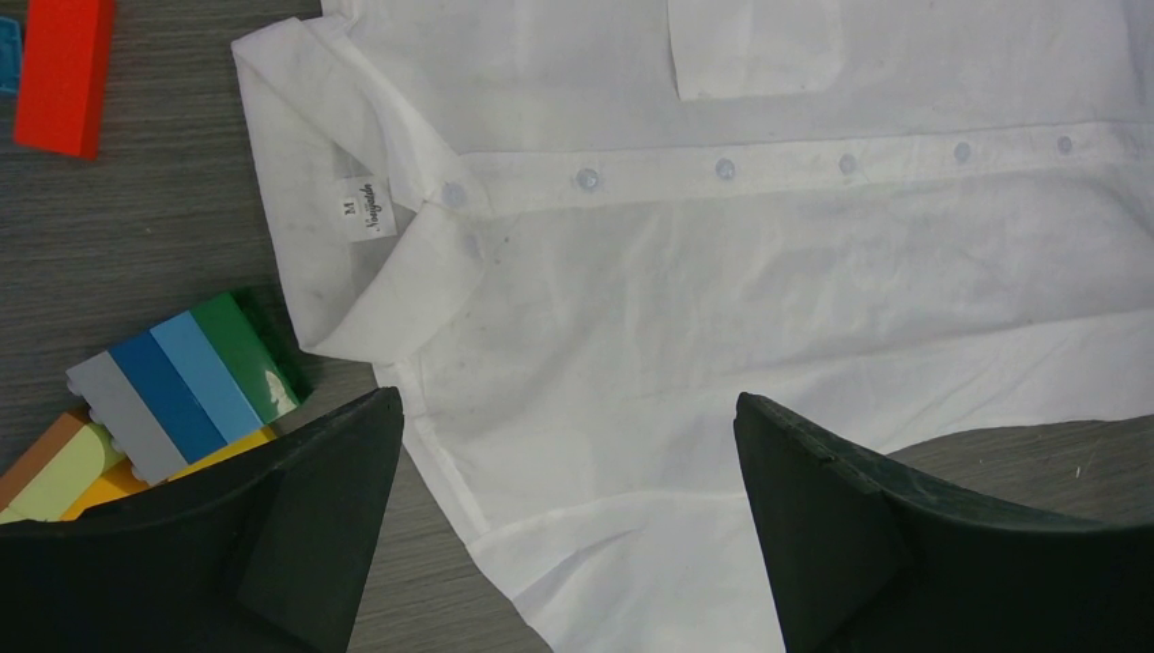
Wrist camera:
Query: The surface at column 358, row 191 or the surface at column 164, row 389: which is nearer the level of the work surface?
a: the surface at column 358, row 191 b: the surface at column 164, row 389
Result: a
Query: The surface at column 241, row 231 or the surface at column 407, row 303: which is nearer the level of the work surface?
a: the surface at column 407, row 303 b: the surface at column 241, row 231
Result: b
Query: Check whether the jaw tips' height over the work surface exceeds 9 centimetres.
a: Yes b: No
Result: a
